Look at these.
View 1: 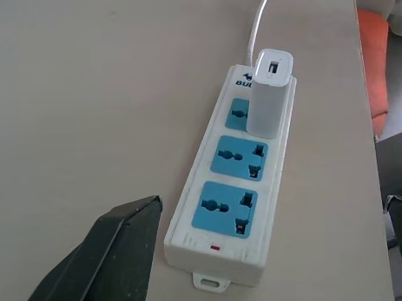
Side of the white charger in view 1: right.
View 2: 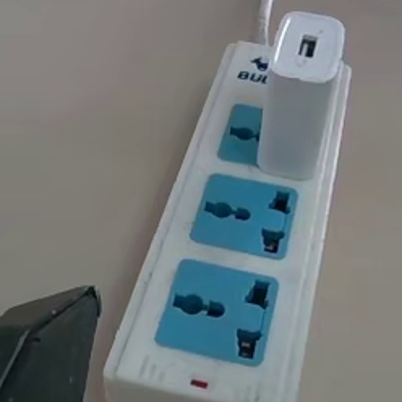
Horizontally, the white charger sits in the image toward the right.
